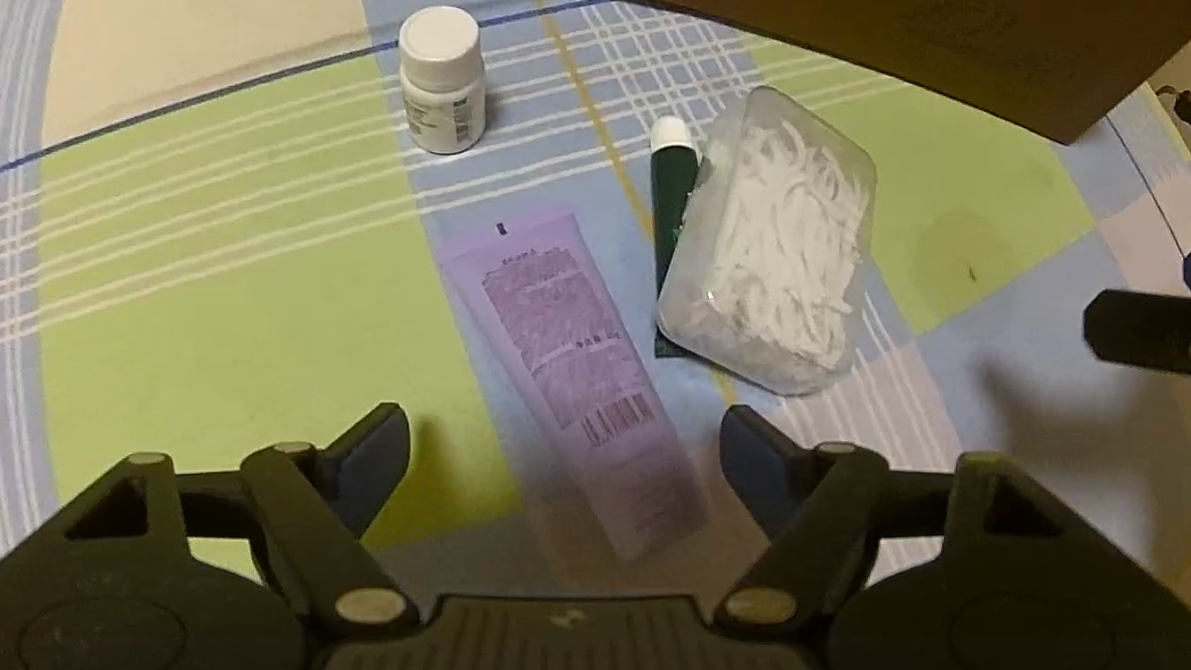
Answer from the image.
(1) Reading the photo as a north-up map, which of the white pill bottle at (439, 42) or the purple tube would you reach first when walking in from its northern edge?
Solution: the white pill bottle
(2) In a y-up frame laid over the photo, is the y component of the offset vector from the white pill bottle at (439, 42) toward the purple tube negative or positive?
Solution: negative
